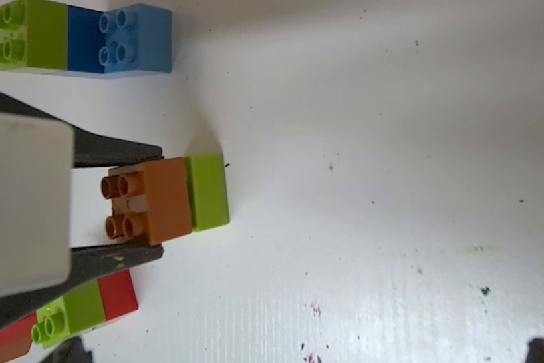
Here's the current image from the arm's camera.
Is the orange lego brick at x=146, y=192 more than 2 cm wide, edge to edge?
yep
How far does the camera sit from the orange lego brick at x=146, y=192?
roughly 18.2 cm
